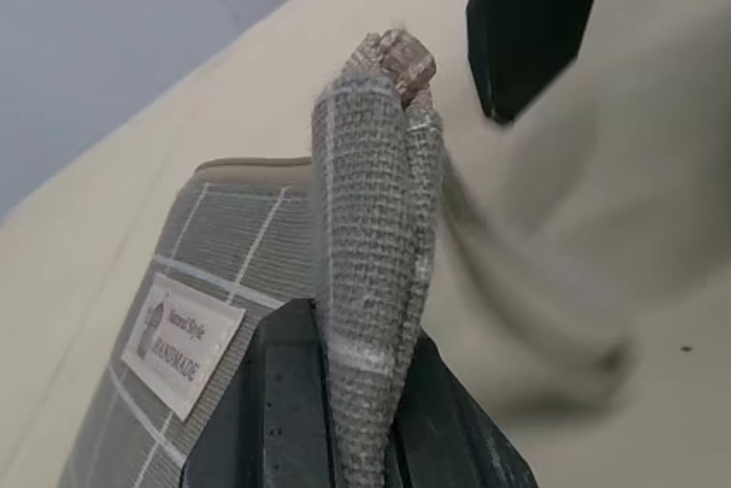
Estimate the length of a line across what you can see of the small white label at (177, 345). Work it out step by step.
Actual size ~ 2.8 cm
Edges: (157, 394), (200, 294)
Size in pixels = sqrt((200 - 157)**2 + (394 - 294)**2) = 109 px
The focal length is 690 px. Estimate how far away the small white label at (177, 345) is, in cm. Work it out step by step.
Depth = focal length * actual size / size in pixels = 690 * 2.8 / 109 = 17.7 cm
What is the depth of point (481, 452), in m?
0.065
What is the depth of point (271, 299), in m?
0.140
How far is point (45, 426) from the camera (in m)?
0.321
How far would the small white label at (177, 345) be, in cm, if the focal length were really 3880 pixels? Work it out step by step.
Depth = focal length * actual size / size in pixels = 3880 * 2.8 / 109 = 99.7 cm
